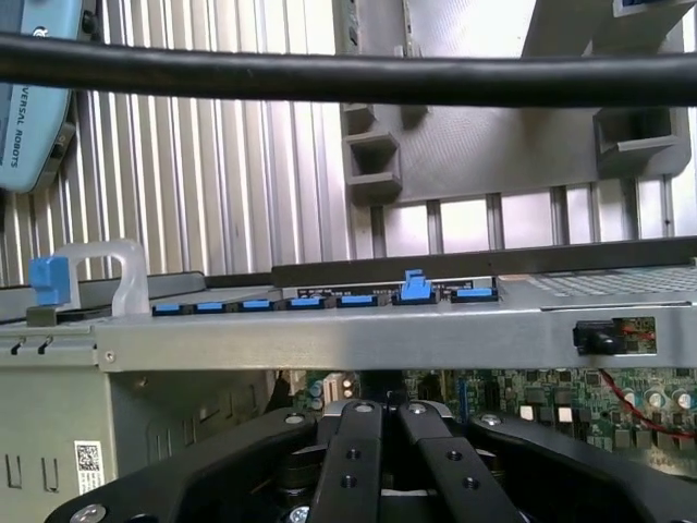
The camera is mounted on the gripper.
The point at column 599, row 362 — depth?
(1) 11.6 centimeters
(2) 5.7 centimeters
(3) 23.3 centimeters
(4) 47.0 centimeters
1

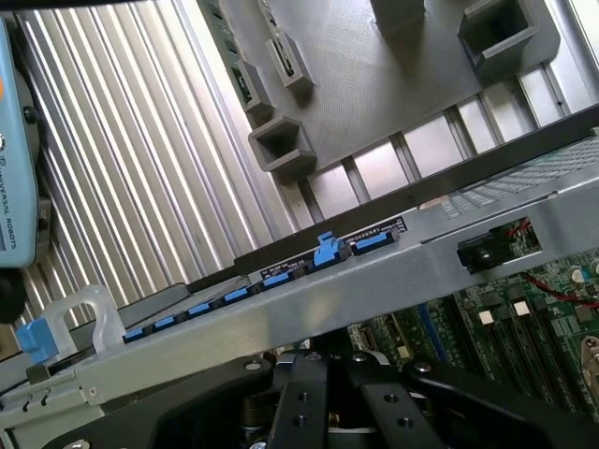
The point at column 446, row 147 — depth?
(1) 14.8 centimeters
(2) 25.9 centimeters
2

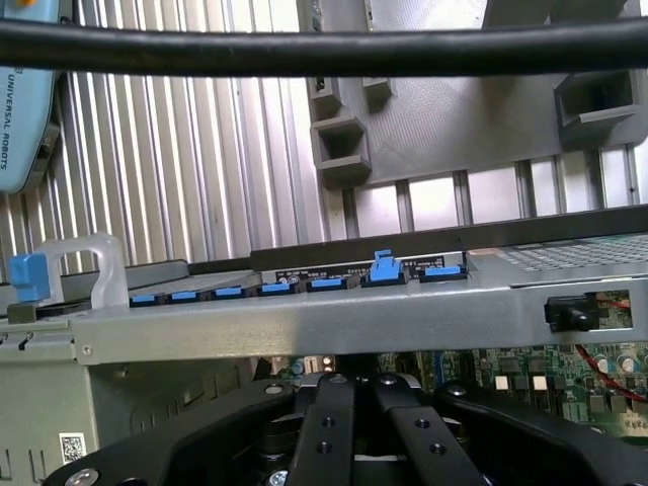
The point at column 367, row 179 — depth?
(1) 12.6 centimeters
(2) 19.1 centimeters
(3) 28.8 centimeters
3

